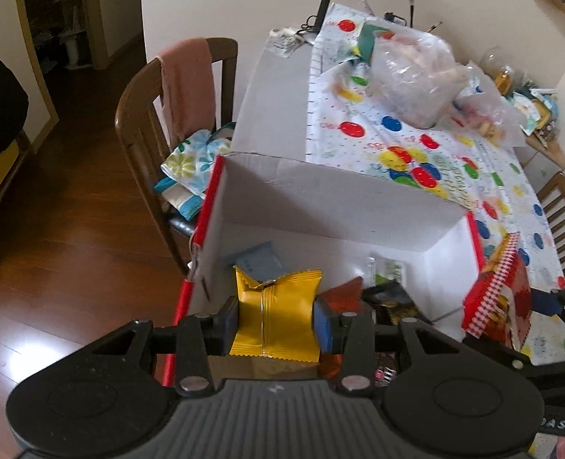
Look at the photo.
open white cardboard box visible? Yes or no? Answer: yes
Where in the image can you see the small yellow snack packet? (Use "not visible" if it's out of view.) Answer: (274, 315)
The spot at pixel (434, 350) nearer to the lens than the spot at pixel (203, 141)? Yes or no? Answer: yes
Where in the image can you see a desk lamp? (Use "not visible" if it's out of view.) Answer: not visible
